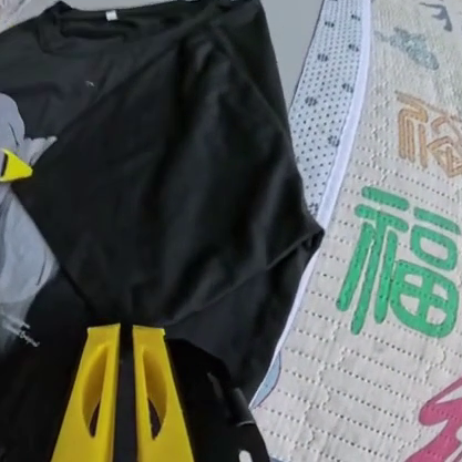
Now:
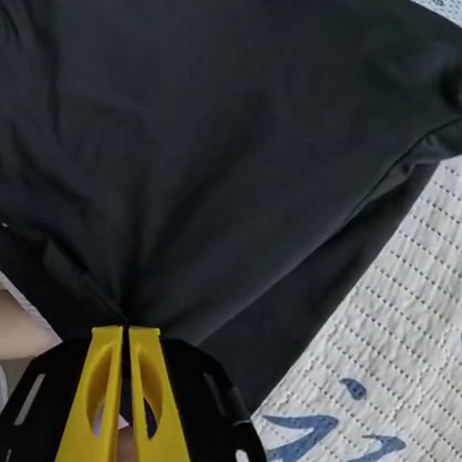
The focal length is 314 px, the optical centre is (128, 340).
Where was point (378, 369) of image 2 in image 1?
out of view
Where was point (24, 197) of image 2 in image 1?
out of view
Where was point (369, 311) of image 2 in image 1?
out of view
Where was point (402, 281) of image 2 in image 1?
out of view
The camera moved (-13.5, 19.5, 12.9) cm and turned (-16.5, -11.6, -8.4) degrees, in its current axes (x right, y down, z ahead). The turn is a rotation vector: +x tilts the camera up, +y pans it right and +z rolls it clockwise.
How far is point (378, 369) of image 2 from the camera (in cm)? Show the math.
In image 1: out of view, so can't triangulate
Depth by eye ≈ 18.5 cm
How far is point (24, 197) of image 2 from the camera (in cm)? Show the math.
In image 1: out of view, so can't triangulate
Depth by eye ≈ 30.6 cm
